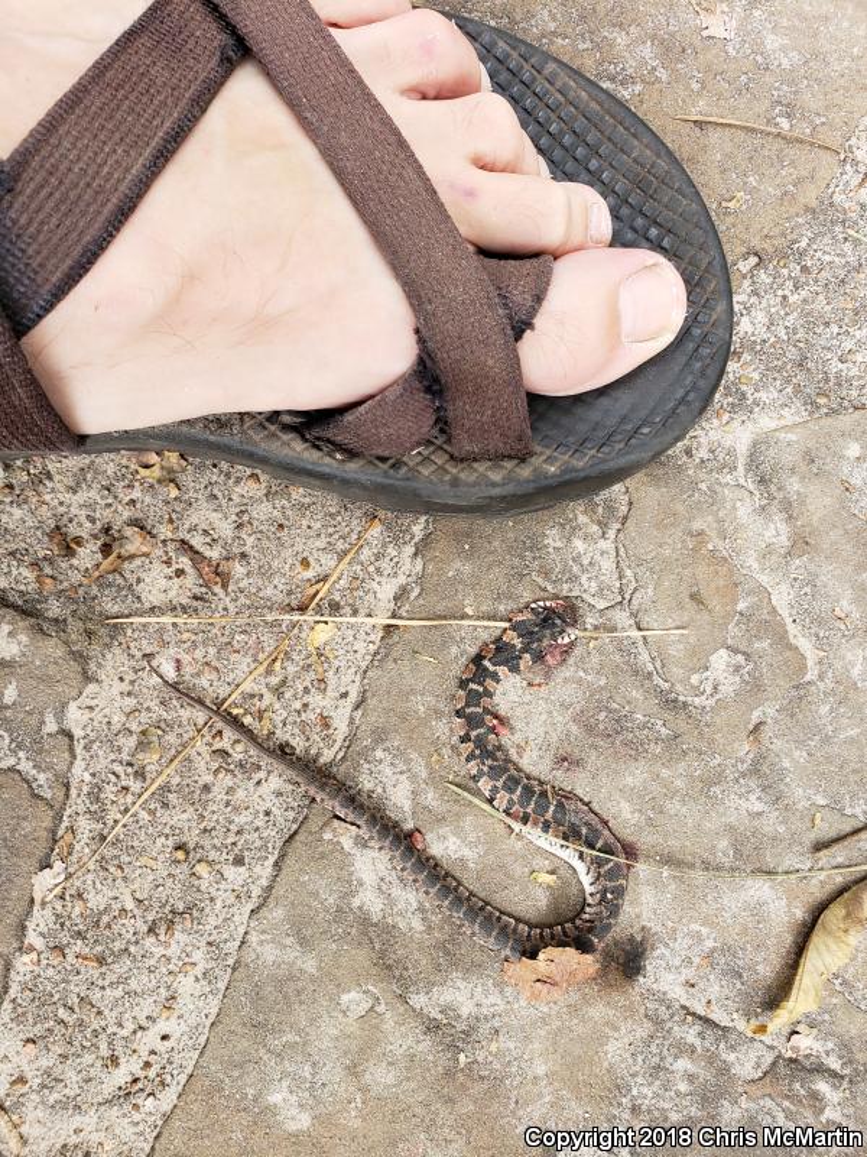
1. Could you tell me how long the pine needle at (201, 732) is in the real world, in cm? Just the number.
13.4
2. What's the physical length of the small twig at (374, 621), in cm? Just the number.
15.4
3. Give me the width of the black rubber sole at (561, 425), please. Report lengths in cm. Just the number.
11.5
